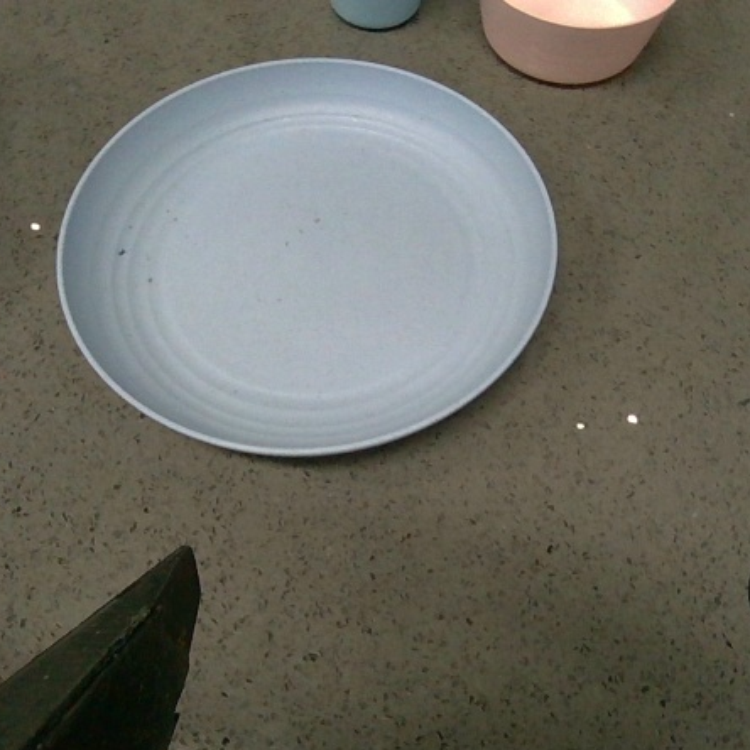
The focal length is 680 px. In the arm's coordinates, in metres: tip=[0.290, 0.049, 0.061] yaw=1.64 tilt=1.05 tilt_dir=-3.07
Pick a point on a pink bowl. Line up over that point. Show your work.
Pink bowl: pixel (558, 41)
Spot straight below the gripper: (422, 703)
Offset right in the image ≈ 0.072 m
Offset up in the image ≈ 0.325 m
Image right, in the arm's axes = (cos(yaw), sin(yaw)) = (cos(1.64), sin(1.64)) = (-0.069, 0.998)
Image up, in the arm's axes = (-sin(yaw), cos(yaw)) = (-0.998, -0.069)
Move = offset right · image right + offset up · image up = 0.072 · (-0.069, 0.998) + 0.325 · (-0.998, -0.069) = (-0.329, 0.049) m
Target = tip + move = (0.290, 0.049) + (-0.329, 0.049) = (-0.039, 0.098) m
Distance to move = √((-0.329)² + 0.049²) = 0.333 m
Lined up already (within 0.02 m)? 0.333 ≥ 0.02, so no
